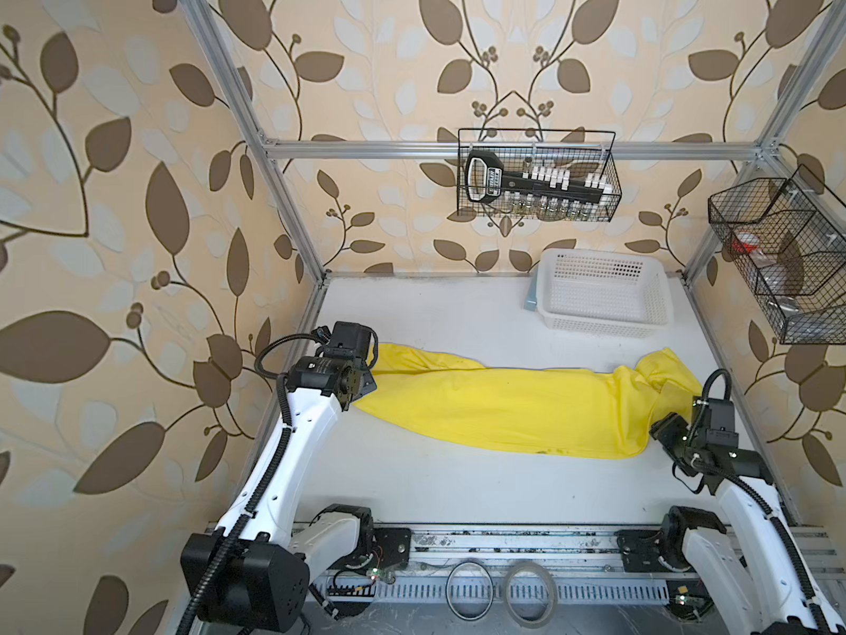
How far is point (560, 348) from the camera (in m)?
1.06
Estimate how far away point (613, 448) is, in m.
0.87
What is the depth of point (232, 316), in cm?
86.1
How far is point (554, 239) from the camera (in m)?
1.16
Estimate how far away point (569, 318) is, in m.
1.03
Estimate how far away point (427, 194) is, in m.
1.03
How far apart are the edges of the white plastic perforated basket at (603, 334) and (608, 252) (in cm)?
26.9
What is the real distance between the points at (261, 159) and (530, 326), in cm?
80.6
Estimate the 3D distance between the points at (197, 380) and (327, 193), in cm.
55.8
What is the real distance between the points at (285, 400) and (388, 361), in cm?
52.7
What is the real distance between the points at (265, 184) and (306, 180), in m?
0.10
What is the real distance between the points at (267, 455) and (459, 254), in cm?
85.1
